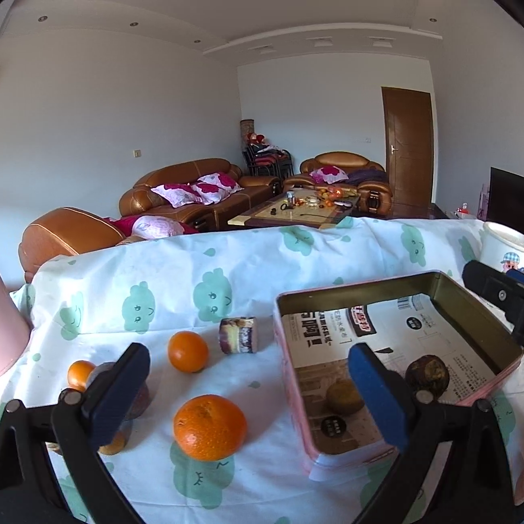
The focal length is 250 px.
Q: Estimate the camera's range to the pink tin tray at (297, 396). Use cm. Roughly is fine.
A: About 13 centimeters.
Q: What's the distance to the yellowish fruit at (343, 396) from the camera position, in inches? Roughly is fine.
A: About 6 inches.
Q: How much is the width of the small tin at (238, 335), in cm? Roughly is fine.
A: About 3 centimeters.
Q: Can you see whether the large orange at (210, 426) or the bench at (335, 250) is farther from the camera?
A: The bench.
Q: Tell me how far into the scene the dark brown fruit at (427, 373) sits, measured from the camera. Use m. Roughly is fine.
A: About 0.14 meters.
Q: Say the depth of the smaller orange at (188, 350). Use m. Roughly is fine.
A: About 0.20 meters.
